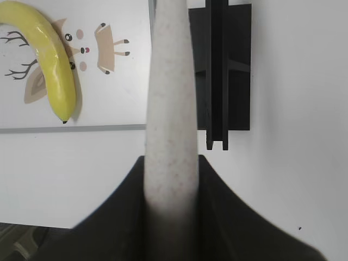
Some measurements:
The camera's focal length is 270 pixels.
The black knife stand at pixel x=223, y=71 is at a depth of 23 centimeters.
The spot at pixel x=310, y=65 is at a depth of 33 centimeters.
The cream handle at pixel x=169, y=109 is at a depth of 8 centimeters.
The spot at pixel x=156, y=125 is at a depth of 8 centimeters.
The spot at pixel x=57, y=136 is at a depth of 41 centimeters.
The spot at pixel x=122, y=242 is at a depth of 6 centimeters.
